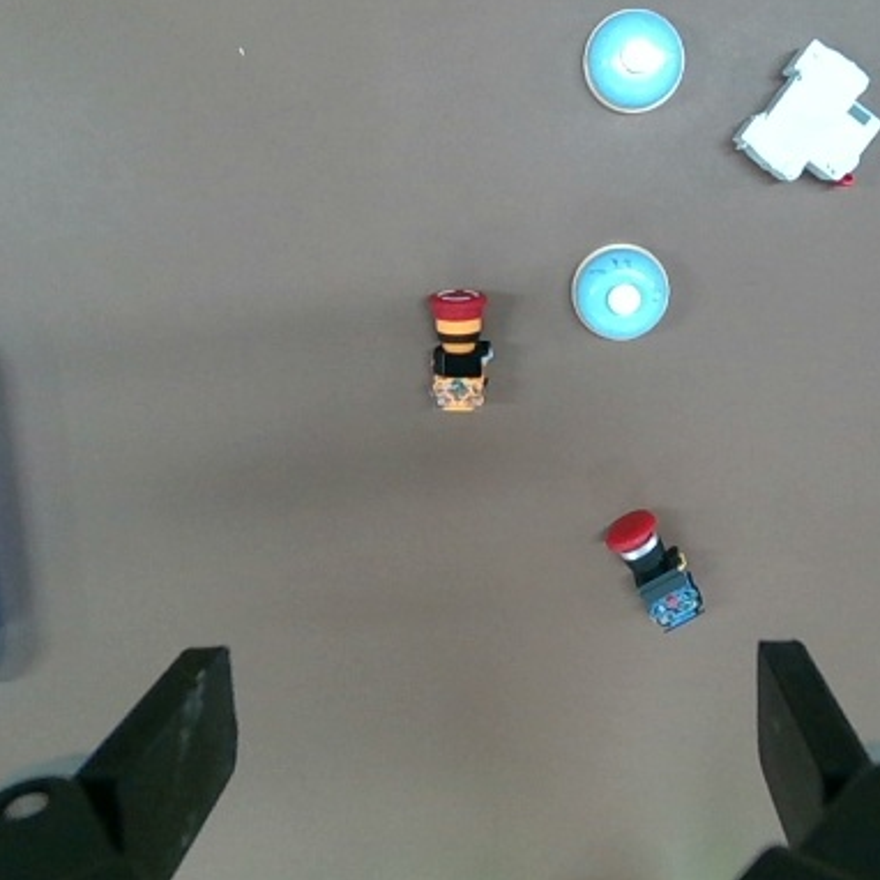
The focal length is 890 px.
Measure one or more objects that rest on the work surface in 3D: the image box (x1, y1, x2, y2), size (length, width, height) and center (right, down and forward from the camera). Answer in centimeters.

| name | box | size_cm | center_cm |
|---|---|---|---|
| small blue bowl | [583, 9, 684, 113] | [6.0, 5.8, 3.9] | [11.8, -23.3, 52.1] |
| small blue bowl | [571, 244, 670, 341] | [6.0, 6.0, 3.6] | [11.6, -9.5, 56.5] |
| toy figurine | [606, 509, 703, 631] | [8.0, 3.8, 3.3] | [14.9, 8.7, 61.8] |

